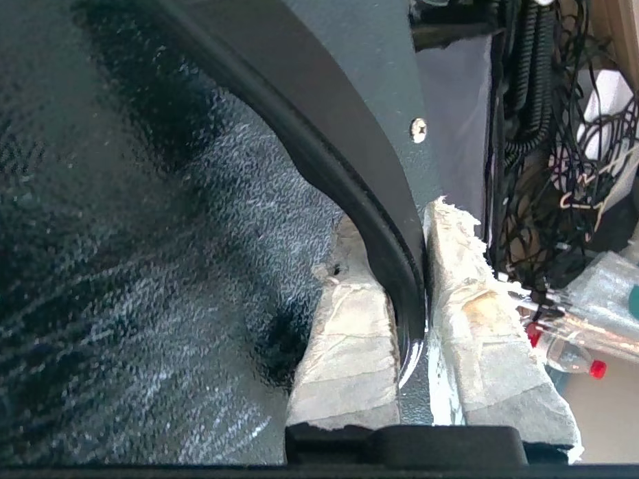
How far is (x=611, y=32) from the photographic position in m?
0.753

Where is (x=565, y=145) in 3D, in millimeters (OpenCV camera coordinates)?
(436, -166, 746)

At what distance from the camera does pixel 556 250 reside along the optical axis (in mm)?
816

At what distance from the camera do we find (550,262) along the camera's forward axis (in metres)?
0.803

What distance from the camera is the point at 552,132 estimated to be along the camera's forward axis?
74.8 centimetres

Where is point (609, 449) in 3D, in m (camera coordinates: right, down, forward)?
(0.477, 0.348, 0.682)

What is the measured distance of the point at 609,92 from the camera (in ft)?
2.504

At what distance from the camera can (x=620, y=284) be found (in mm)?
667

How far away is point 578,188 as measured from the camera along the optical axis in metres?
0.797

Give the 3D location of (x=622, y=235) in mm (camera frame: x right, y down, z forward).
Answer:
(630, -9, 862)

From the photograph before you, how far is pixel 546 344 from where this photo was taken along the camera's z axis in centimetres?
74.8

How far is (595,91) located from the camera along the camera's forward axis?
729 millimetres
